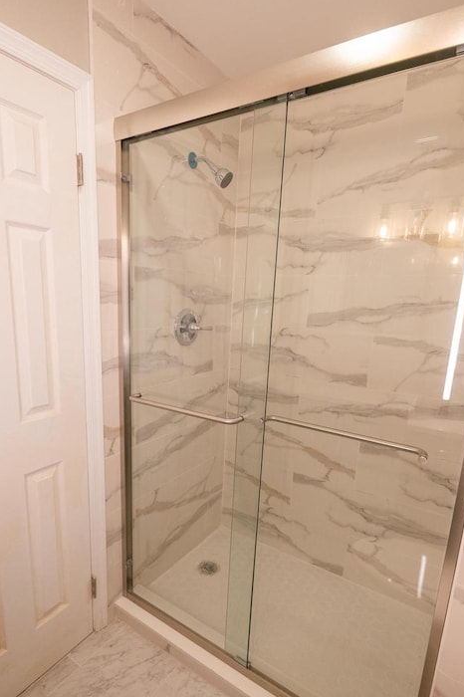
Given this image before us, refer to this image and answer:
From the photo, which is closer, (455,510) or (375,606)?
(455,510)

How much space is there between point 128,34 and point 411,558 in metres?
2.37

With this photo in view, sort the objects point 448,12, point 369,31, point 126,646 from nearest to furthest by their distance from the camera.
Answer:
point 448,12, point 126,646, point 369,31

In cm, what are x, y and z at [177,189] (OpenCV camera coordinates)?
(-23, -65, 158)

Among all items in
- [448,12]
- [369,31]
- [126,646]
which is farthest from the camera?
[369,31]

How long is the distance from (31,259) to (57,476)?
0.73 m

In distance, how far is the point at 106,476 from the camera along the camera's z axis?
1.39 meters

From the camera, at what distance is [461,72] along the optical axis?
153cm

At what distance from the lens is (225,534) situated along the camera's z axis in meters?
2.04

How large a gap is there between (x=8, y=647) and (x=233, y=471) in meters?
1.09

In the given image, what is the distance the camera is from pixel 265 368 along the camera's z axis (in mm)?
1493

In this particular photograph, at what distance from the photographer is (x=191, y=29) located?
1541 mm

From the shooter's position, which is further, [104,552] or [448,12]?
[104,552]

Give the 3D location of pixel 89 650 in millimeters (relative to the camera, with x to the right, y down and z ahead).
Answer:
(-573, 1212, 1331)

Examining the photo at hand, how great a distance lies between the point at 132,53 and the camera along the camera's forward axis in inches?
53.6

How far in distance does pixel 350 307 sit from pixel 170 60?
4.11 ft

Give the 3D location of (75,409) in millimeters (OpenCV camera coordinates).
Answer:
(-567, 225, 1266)

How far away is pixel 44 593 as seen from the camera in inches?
47.4

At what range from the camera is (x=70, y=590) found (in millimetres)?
1298

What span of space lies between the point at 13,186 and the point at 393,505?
1930 millimetres

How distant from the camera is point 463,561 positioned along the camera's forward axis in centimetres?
85

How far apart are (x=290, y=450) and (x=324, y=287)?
2.80 ft

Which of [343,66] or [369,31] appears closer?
[343,66]
